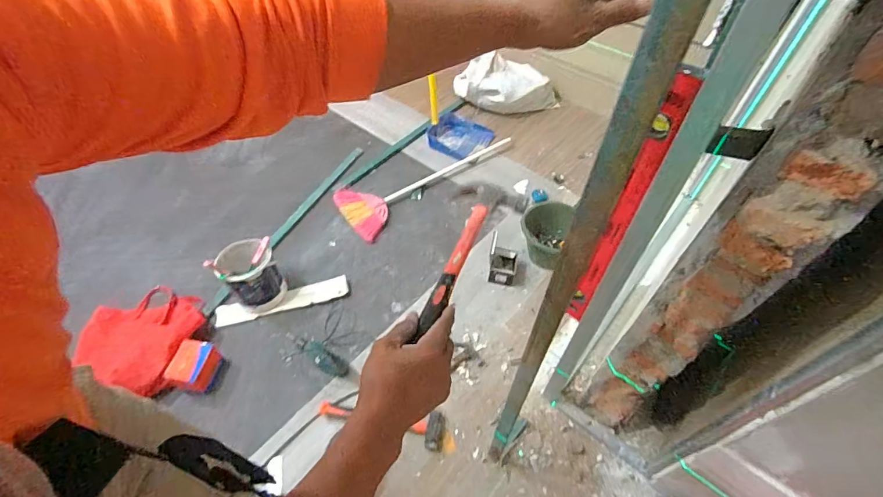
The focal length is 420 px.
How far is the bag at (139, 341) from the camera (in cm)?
136.7
